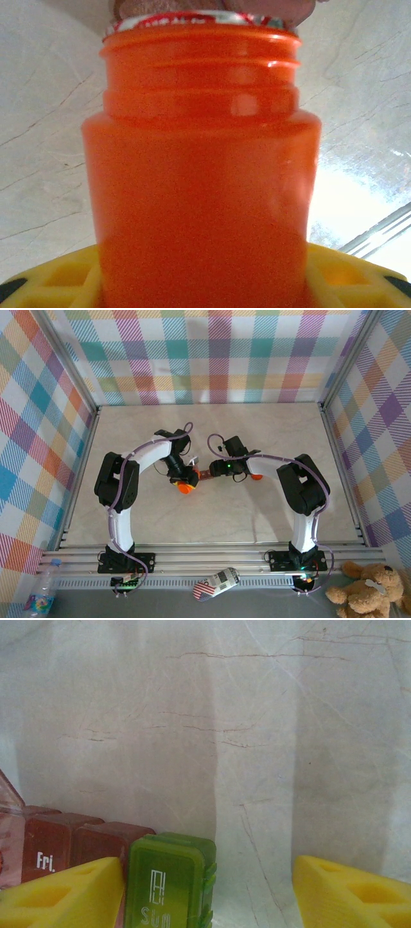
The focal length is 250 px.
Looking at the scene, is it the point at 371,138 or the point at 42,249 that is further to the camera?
the point at 371,138

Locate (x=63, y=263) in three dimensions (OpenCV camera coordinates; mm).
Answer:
(-37, 29, 67)

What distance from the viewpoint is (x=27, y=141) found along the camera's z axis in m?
0.090

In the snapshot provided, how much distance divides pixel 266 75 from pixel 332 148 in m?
0.135

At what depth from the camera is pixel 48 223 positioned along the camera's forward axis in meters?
0.111

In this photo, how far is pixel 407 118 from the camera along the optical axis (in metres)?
0.185

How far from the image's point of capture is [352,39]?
0.411ft

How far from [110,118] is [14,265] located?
106 mm

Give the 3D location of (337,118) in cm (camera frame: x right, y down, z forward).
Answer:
(8.3, -2.2, 15.3)

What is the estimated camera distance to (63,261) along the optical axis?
0.223 feet

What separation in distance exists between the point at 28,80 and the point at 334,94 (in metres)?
0.143

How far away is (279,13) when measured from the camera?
0.079 m

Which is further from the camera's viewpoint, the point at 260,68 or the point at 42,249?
the point at 42,249

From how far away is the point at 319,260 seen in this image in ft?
0.220

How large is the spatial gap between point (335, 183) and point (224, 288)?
17.1 centimetres

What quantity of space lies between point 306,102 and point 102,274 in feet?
0.405

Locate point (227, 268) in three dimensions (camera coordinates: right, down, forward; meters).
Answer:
(0.005, 0.023, 0.052)

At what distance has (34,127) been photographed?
0.088m

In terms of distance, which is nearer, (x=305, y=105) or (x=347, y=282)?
(x=347, y=282)

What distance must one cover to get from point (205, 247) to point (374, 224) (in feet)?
0.972

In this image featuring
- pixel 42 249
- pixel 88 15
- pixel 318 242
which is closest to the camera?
pixel 88 15

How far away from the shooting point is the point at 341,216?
228 millimetres

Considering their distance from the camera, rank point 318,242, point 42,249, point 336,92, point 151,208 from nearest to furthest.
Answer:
1. point 151,208
2. point 42,249
3. point 336,92
4. point 318,242
